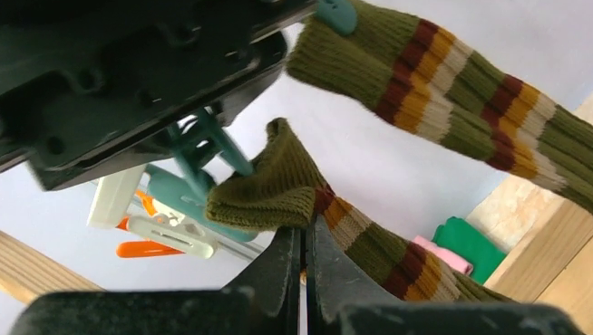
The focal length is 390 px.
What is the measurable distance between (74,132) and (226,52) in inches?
1.35

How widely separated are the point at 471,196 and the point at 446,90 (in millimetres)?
532

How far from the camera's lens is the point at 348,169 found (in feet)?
2.292

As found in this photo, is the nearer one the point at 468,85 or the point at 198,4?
the point at 198,4

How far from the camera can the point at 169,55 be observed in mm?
79

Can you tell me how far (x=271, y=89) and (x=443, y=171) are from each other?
317mm

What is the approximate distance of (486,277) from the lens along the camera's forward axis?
0.470 meters

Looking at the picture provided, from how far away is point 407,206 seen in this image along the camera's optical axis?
2.311 feet

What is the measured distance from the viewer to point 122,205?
0.194m

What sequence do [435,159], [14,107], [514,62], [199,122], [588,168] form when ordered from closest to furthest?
[14,107]
[199,122]
[588,168]
[514,62]
[435,159]

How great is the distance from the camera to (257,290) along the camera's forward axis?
2.99 inches

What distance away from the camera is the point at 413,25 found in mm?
178

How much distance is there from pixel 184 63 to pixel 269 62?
0.071 feet

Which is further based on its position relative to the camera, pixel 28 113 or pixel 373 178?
pixel 373 178

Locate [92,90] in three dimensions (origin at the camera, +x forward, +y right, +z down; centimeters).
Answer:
(7.6, -3.9, -1.5)

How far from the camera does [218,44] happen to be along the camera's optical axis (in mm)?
80

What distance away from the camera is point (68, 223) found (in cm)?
74.3

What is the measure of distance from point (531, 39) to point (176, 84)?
55.9cm

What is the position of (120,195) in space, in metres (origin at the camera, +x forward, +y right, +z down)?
(0.189, -0.084, 0.013)

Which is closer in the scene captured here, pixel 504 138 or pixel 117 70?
pixel 117 70

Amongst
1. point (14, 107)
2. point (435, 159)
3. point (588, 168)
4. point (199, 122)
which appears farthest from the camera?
point (435, 159)

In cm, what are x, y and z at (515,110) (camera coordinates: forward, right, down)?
(17.7, 10.1, -2.7)

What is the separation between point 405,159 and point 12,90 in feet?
2.059
